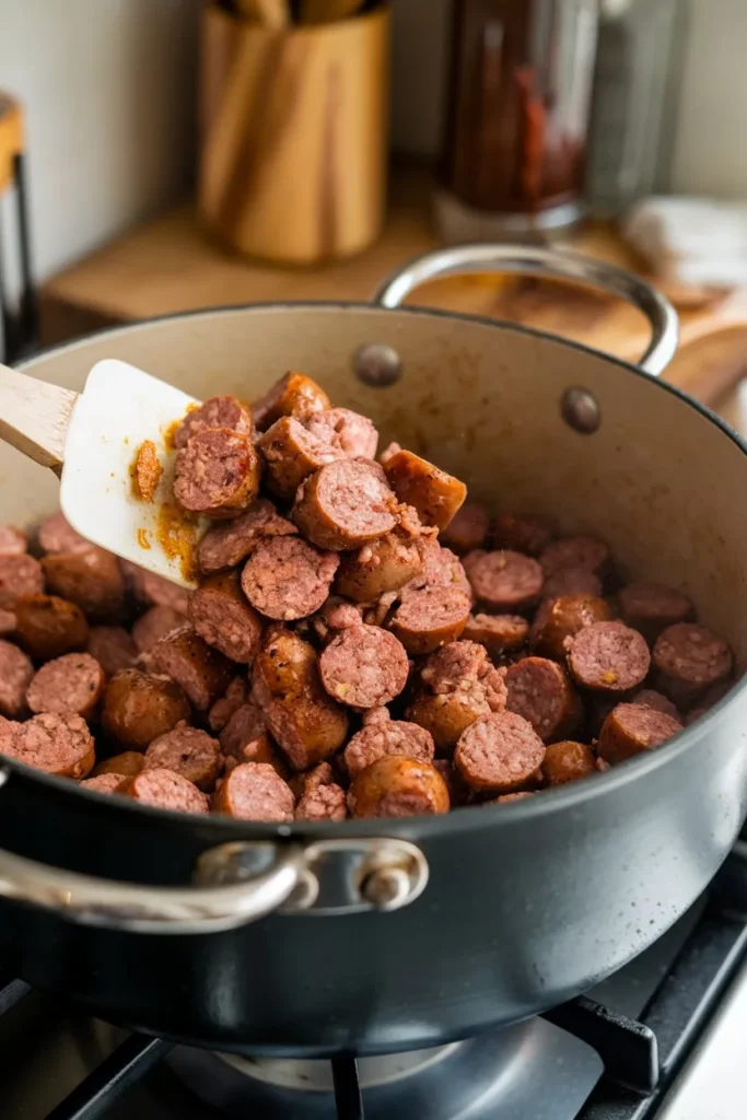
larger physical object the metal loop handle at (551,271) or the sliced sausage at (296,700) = The metal loop handle
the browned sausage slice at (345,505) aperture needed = 3.0 cm
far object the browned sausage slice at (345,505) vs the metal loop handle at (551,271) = The metal loop handle
